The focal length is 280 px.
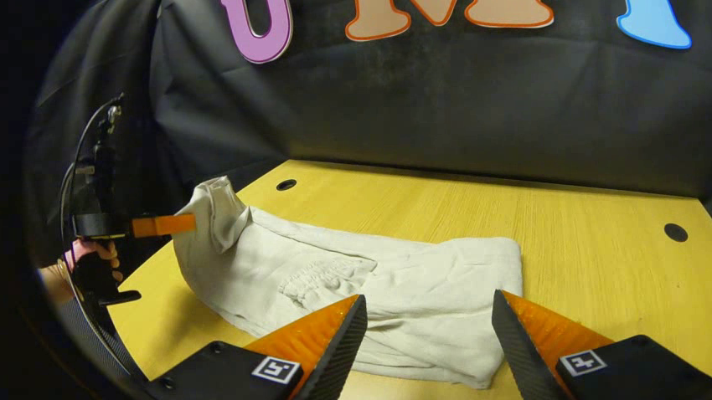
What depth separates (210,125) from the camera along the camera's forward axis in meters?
0.757

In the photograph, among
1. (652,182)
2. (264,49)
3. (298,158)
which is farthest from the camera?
(298,158)

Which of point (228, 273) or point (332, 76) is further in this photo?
point (332, 76)

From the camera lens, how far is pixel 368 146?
1.900 feet

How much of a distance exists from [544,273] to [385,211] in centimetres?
29.6

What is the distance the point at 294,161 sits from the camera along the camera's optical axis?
31.80 inches

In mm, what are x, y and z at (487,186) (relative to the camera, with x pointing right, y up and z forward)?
(255, 29, 475)

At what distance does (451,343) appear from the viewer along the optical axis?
0.196 m

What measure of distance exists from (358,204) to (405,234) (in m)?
0.143

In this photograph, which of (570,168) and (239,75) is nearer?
(570,168)

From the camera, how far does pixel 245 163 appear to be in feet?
2.636

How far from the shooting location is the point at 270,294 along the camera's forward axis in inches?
13.31

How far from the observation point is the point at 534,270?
0.277 meters

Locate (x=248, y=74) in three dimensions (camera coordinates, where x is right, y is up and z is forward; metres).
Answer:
(-0.306, 0.354, 0.594)

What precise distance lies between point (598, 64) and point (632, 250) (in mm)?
339

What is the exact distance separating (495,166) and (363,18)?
1.349ft

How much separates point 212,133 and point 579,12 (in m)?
0.993

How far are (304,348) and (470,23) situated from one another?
485 millimetres

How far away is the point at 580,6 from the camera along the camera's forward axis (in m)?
0.186

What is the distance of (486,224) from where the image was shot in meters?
0.385

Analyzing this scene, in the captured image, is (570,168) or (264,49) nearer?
(570,168)

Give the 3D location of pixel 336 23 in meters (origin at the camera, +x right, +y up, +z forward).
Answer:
(-0.064, 0.377, 0.412)

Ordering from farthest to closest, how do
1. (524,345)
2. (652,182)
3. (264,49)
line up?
(264,49) > (652,182) > (524,345)
